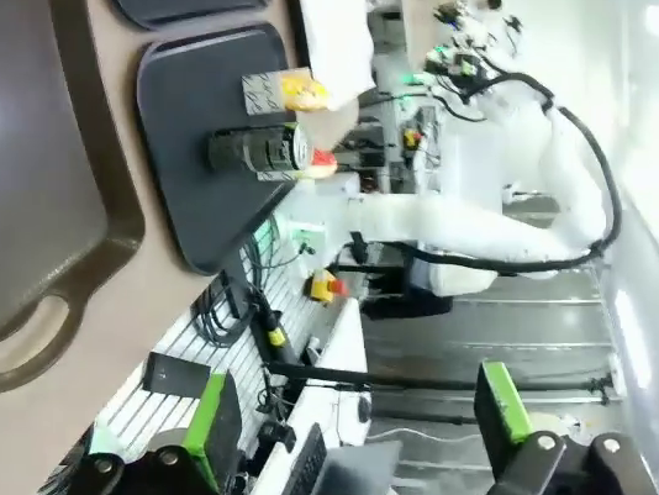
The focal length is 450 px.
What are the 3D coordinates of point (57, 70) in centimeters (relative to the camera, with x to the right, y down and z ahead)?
(-22.5, -14.6, 30.3)

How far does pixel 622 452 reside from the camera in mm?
71

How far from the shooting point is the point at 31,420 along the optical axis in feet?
0.932

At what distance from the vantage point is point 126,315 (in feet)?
1.354

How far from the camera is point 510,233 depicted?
0.955m

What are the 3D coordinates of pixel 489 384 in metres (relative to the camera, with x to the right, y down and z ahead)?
(0.040, 0.035, 0.105)

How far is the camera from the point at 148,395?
0.657 metres

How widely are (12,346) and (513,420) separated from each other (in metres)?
0.335

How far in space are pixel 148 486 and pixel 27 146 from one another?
0.996ft

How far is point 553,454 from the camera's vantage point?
0.074m

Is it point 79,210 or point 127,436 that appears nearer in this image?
point 79,210

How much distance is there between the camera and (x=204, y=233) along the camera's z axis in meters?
0.496

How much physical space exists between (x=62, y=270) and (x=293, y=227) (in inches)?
28.07

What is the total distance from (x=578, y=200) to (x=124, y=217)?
91.2 cm

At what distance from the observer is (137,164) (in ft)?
1.317

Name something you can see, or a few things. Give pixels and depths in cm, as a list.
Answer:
- brown tray (4,180): 26.5 cm

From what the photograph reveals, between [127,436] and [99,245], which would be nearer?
[99,245]
